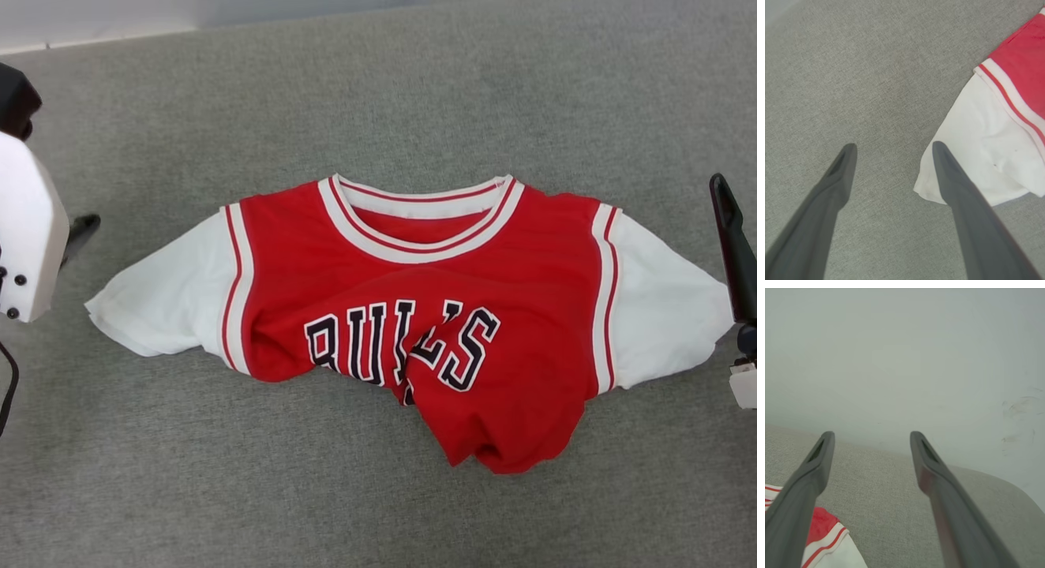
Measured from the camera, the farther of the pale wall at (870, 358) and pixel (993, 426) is pixel (993, 426).
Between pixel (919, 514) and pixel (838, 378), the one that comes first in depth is pixel (919, 514).
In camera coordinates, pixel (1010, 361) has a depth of 506 mm.
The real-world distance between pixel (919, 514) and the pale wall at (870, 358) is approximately 396 mm.
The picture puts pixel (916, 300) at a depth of 447 mm.
